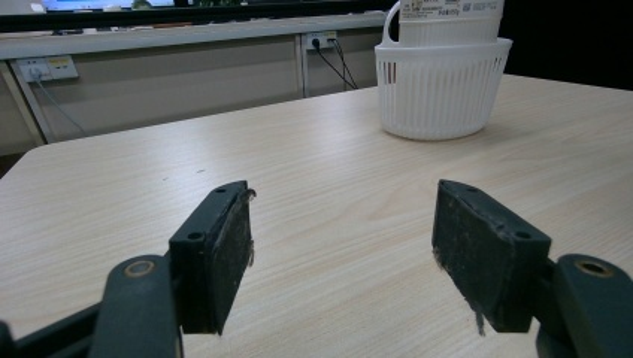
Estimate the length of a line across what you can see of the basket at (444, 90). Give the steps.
Actual size ≈ 12.7 cm
Edges: (378, 78), (497, 94)
Size in the image = √((497 − 378)² + (94 − 78)²) = 120 px
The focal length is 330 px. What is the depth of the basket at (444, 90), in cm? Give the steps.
Distance from the camera = focal length × actual size ÷ size in the image = 330 × 12.7 ÷ 120 = 34.9 cm
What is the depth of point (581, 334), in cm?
5.2
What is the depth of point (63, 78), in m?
1.266
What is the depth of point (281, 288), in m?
0.178
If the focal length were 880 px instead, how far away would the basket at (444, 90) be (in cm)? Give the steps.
Distance from the camera = focal length × actual size ÷ size in the image = 880 × 12.7 ÷ 120 = 93.1 cm
